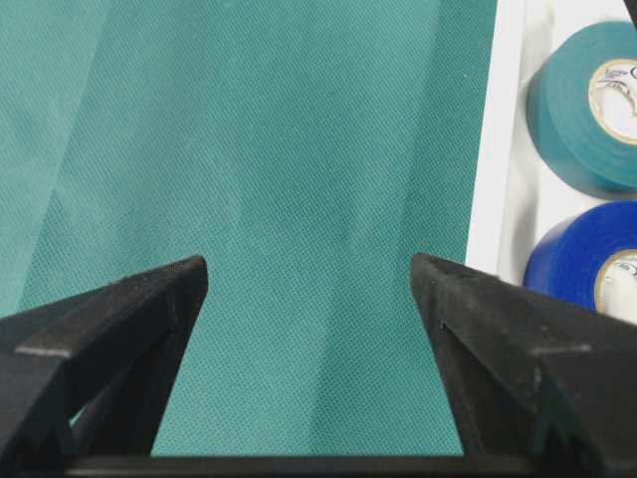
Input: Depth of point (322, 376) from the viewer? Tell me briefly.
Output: About 231 mm.
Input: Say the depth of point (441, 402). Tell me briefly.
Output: 235 mm or so.
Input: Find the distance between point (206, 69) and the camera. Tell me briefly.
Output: 250 mm, roughly.
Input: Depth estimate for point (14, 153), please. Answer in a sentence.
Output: The camera is 232 mm from point (14, 153).
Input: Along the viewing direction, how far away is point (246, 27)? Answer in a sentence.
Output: That's 256 mm.
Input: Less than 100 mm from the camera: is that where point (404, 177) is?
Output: No.
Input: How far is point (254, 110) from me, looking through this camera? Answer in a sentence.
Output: The depth is 249 mm.
